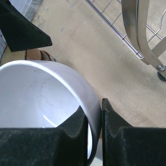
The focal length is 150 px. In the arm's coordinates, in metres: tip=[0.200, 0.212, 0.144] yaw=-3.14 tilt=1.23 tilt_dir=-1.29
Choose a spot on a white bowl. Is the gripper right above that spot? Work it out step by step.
White bowl: pixel (33, 94)
Spot straight below the gripper: (144, 108)
Gap right in the image ≈ -0.060 m
Gap up in the image ≈ 0.009 m
Image right, in the arm's axes = (cos(yaw), sin(yaw)) = (cos(-3.14), sin(-3.14)) = (-1.000, -0.002)
Image up, in the arm's axes = (-sin(yaw), cos(yaw)) = (0.002, -1.000)
Move = gap right × image right + gap up × image up = -0.060 × (-1.000, -0.002) + 0.009 × (0.002, -1.000) = (0.060, -0.009) m
New position = tip + move = (0.200, 0.212) + (0.060, -0.009) = (0.260, 0.203) m
Length of the move = √(0.060² + (-0.009)²) = 0.061 m
Lined up (within 0.02 m)? 0.061 ≥ 0.02, so no
